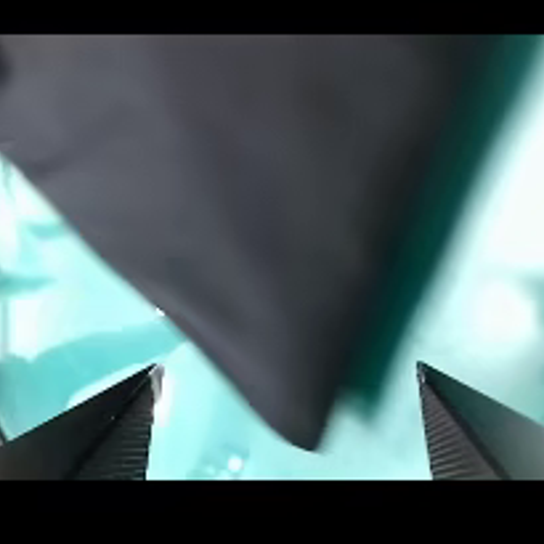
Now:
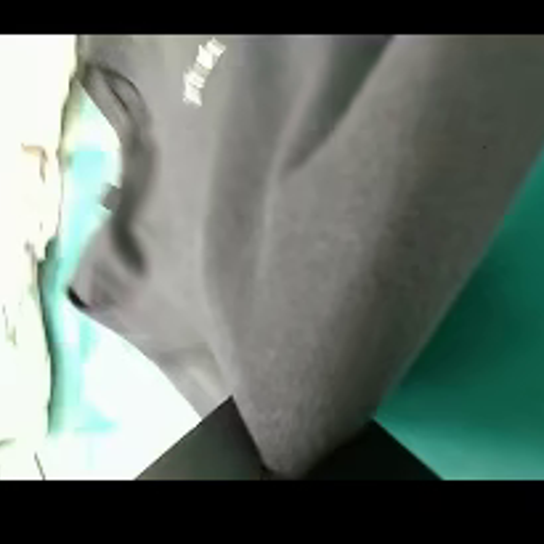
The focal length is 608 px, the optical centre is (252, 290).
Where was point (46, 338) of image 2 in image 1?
out of view
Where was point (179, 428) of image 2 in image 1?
[81, 262]
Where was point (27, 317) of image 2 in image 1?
out of view
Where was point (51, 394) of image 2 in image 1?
out of view
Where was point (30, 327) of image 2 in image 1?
out of view
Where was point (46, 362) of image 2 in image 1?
out of view
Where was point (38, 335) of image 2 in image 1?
out of view
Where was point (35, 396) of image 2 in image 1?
out of view
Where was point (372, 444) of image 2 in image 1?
on the gripper
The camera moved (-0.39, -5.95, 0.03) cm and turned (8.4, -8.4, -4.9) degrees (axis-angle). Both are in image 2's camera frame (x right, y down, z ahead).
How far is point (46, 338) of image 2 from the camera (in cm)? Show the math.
In image 1: out of view, so can't triangulate
Depth by eye ~ 58.6 cm
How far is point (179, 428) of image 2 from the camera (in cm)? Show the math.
In image 1: (81, 262)
Lens distortion: small
Without the rotation = (81, 262) rotated by (-8.4, 8.4, 4.9) degrees = (173, 341)
Disparity in y = 341 - 428 = -87 px
Pixels from centre = 341 - 290 = 51 px
Depth = (focal length * move down - pixels from centre * move ahead) / disparity = (608 * (-5.95) - 51 * 0.03) / (-87) = (-3617.6 - 1.53) / (-87) = -3619.13 / (-87) = 41.6 cm
